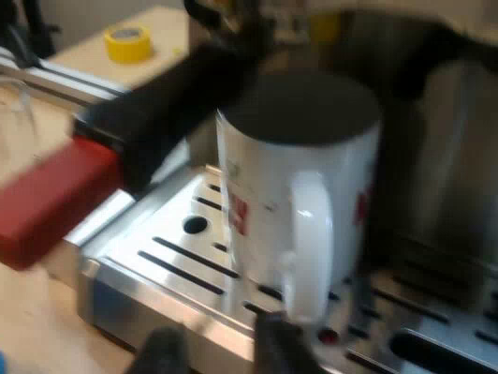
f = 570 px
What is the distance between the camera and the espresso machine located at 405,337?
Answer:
It's roughly 30.3 cm from the lens.
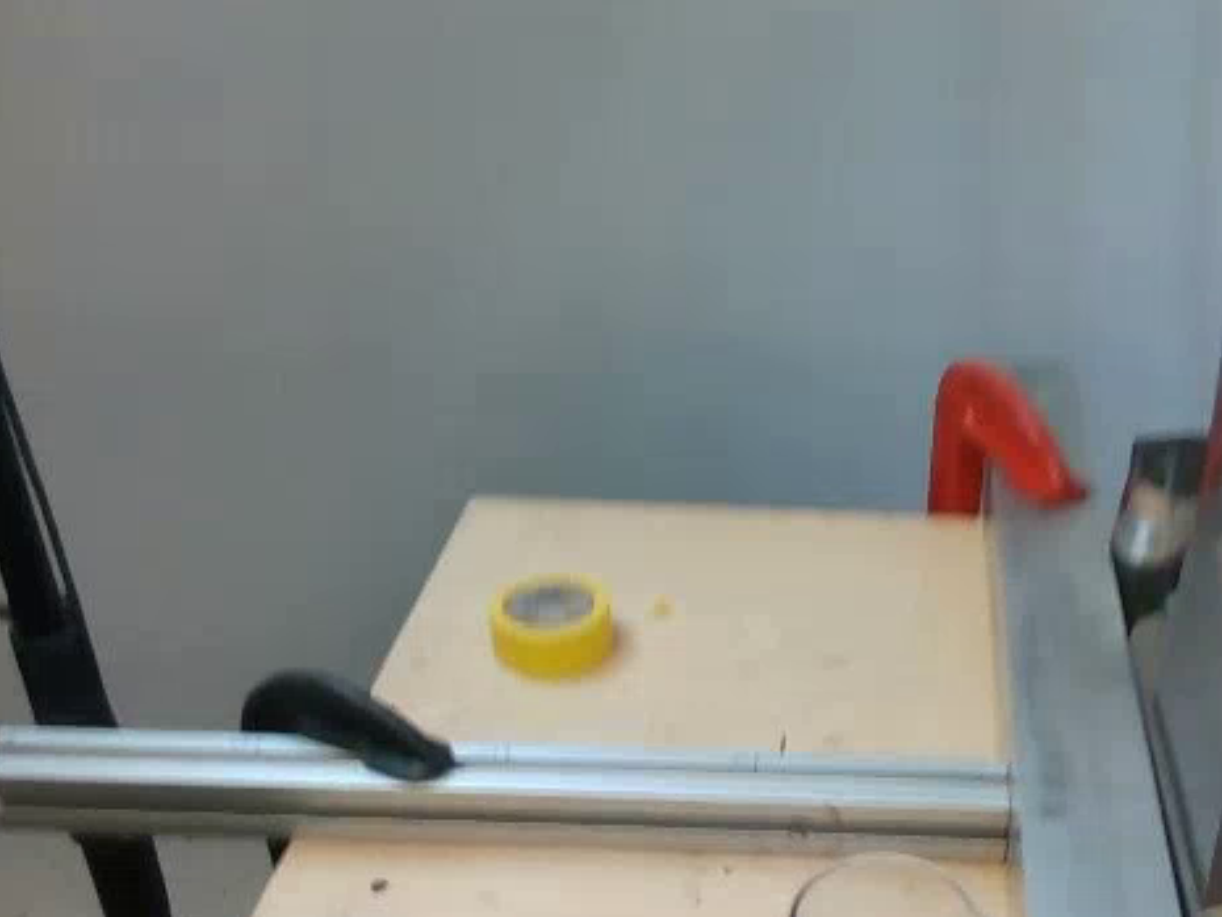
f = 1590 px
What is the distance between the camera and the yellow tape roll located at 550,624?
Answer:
It's roughly 73.3 cm from the lens.
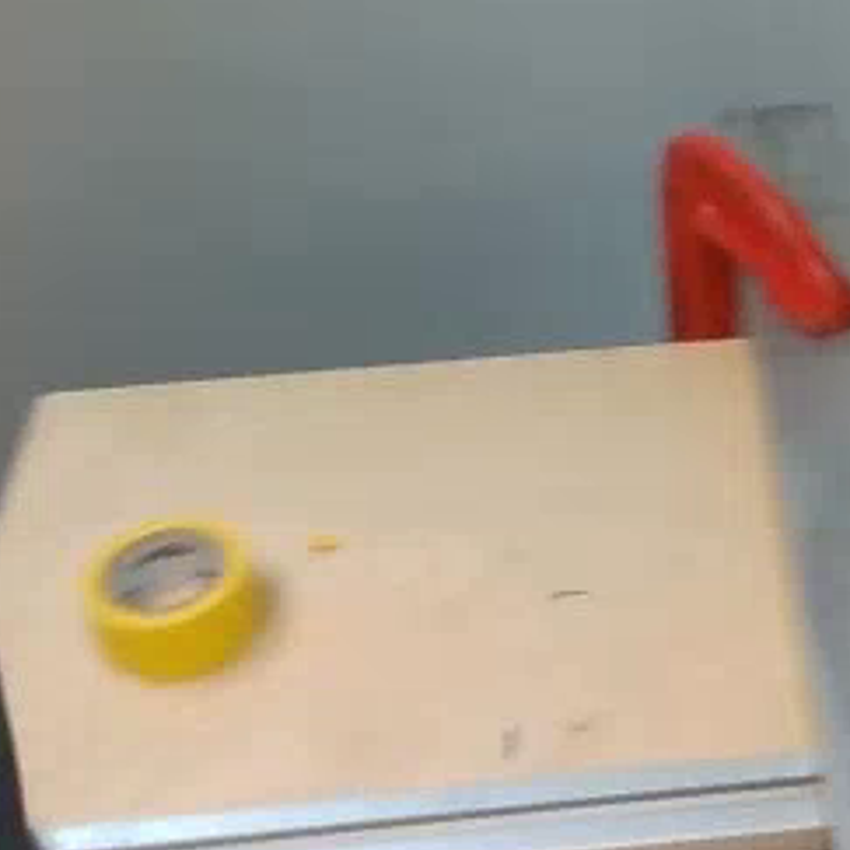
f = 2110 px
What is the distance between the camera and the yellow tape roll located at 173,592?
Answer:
It's roughly 70.8 cm from the lens.
